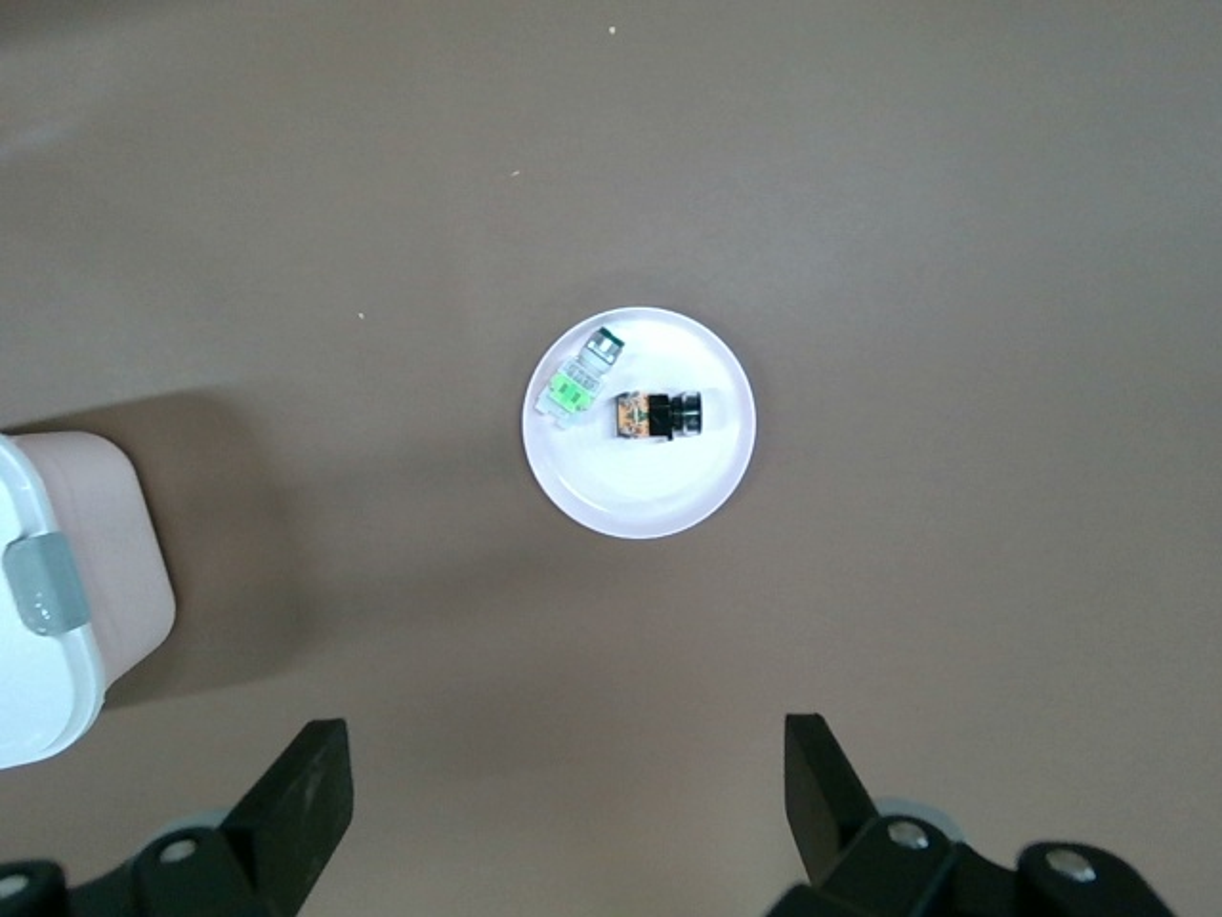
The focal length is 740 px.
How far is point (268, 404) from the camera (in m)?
0.604
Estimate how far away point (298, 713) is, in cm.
64.8
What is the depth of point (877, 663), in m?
0.628
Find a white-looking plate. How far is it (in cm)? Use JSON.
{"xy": [631, 488], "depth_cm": 60.6}
